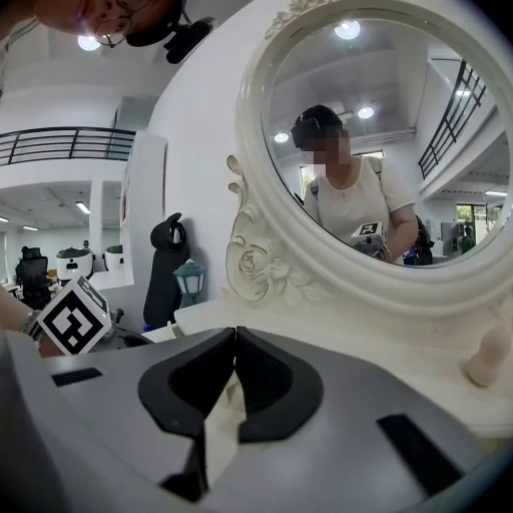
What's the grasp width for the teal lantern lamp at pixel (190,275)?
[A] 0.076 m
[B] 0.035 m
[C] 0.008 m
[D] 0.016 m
A
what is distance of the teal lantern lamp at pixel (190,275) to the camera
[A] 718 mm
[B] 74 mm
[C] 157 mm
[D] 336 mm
D
